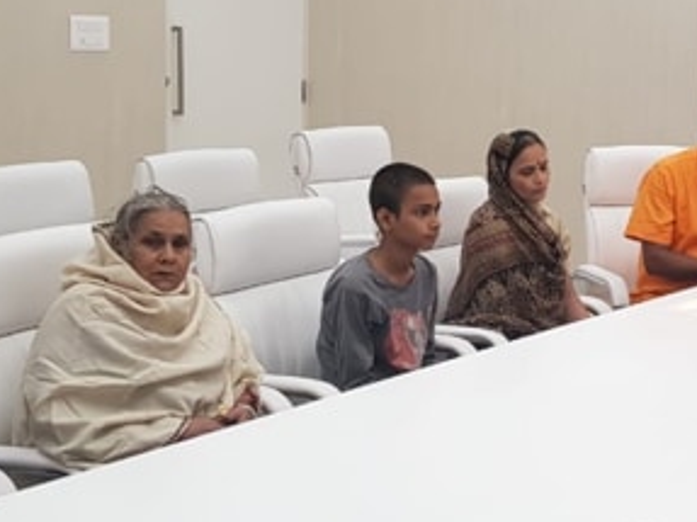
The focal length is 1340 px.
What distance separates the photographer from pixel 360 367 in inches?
127

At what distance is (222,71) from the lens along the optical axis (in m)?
6.72

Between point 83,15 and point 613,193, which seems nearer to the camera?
point 613,193

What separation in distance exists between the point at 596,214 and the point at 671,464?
93.3 inches

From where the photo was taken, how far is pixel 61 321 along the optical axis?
2.80m

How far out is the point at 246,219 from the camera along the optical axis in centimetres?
344

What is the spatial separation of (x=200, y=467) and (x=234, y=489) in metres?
0.12

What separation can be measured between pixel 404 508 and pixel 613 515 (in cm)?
31

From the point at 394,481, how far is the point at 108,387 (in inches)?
33.9

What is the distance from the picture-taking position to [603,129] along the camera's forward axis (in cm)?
627

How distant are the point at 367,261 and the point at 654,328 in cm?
72

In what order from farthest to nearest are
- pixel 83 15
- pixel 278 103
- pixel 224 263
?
pixel 278 103
pixel 83 15
pixel 224 263

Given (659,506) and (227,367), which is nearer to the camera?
(659,506)

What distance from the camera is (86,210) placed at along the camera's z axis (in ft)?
13.8

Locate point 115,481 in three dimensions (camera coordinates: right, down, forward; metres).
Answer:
(-0.36, 0.34, 2.12)

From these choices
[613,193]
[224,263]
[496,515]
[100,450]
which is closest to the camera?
[496,515]

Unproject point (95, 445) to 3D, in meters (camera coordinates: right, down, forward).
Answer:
(-0.50, 0.36, 2.72)

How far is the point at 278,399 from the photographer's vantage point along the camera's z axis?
119 inches

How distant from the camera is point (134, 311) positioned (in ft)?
9.32

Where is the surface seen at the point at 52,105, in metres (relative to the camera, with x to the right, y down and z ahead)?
(-1.27, -0.67, 5.86)

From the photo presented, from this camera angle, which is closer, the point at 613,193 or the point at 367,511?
the point at 367,511

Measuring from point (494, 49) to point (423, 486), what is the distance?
475cm

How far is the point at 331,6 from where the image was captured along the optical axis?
7115 millimetres
